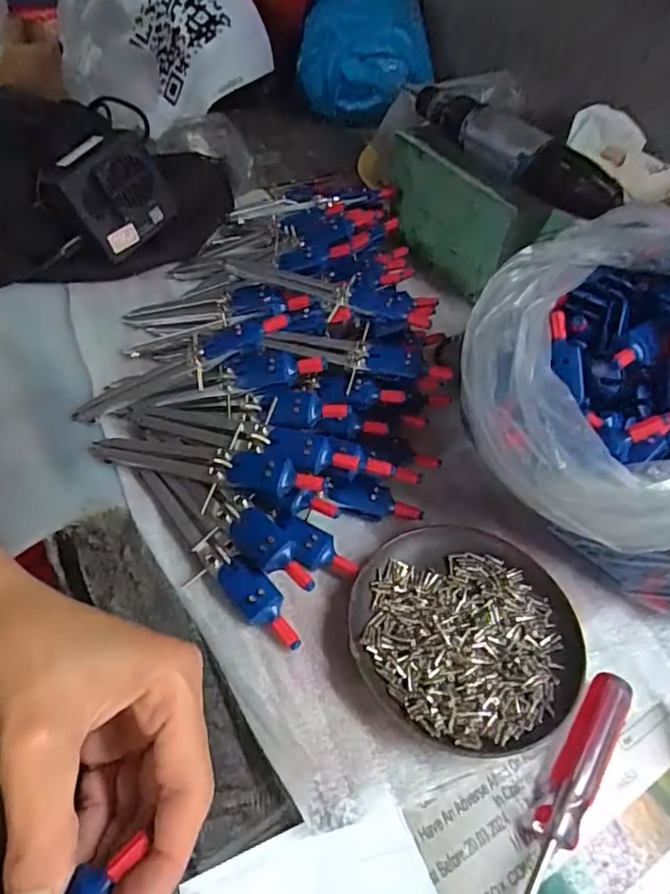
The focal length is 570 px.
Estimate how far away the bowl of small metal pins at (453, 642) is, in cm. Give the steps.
Edge pixels: (349, 644), (585, 644)
Real size across the view ≈ 12.3 cm
Size in pixels = 585 − 349 = 236 px
Distance from the camera = focal length × real size ÷ size in pixels = 570 × 12.3 ÷ 236 = 29.7 cm
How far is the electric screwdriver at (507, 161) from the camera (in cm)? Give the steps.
Edge pixels: (417, 92), (615, 208)
Real size across the view ≈ 18.1 cm
Size in pixels = √((615 − 417)² + (208 − 92)²) = 229 px
Distance from the camera = focal length × real size ÷ size in pixels = 570 × 18.1 ÷ 229 = 45.1 cm
